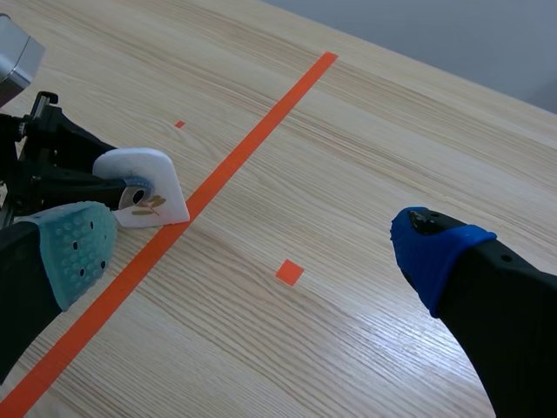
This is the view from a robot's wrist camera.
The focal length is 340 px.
Input: the depth at pixel (279, 65) (centimetres)? Use a full sentence.
Output: The camera depth at pixel (279, 65) is 46.4 cm.
Input: I need to know if pixel (465, 262) is closer than 20 cm to the camera.
Output: Yes
Input: What's the camera depth reading for pixel (485, 403) (centimetres)? Use a full sentence.
Output: The range from the camera to pixel (485, 403) is 26.1 cm.
